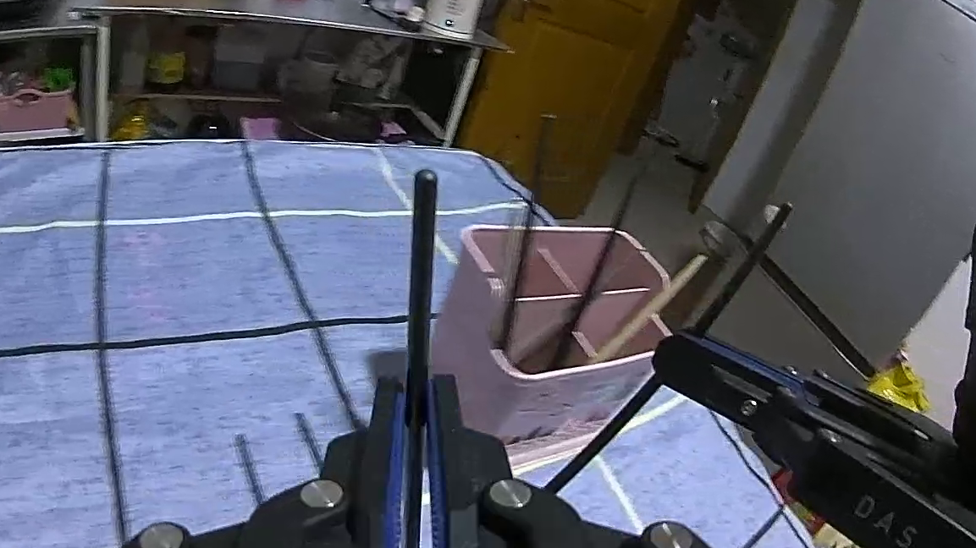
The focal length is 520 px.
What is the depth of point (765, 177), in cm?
243.6
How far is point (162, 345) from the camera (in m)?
0.339
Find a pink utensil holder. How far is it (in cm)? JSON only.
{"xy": [510, 402], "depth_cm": 28.0}
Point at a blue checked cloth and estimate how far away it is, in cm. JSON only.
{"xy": [242, 280], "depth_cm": 41.4}
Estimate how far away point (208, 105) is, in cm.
149.5
